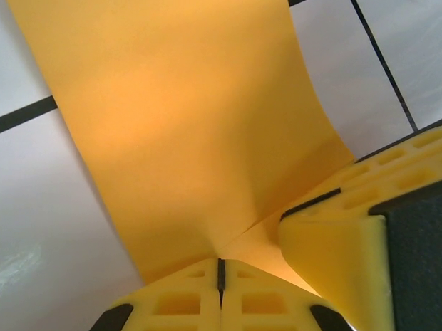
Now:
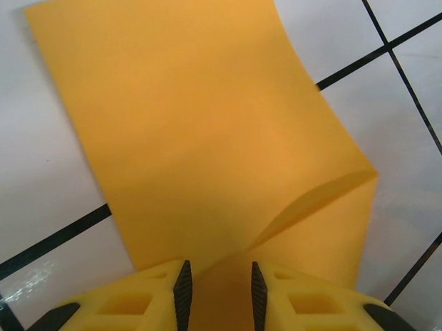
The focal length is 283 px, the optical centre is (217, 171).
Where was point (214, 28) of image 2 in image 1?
out of view
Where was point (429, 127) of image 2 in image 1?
[387, 71]
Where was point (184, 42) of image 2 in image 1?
out of view
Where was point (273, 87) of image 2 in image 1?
[199, 10]
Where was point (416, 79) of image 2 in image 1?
[375, 18]
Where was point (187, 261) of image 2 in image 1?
on the gripper
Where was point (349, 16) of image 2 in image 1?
out of view
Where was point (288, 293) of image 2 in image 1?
on the gripper
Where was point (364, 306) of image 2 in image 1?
on the gripper
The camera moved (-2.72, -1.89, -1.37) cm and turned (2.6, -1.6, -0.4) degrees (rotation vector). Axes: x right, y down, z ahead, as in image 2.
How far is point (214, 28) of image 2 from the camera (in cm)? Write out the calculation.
Match in image 1: out of view, so can't triangulate
Depth ≈ 11.3 cm
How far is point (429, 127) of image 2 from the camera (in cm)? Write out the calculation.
Match in image 1: (387, 71)
Lens distortion: small
With the camera's turn undone = (387, 71) rotated by (-2.6, 1.6, 0.4) degrees = (396, 85)
Parallax in y = 85 - 127 = -42 px
Pixels from centre = 85 - 171 = -86 px
Depth = (focal length × move down - pixels from centre × move ahead) / parallax = (283 × (-1.89) - (-86) × (-1.37)) / (-42) = (-534.87 - 117.82) / (-42) = -652.69 / (-42) = 15.5 cm
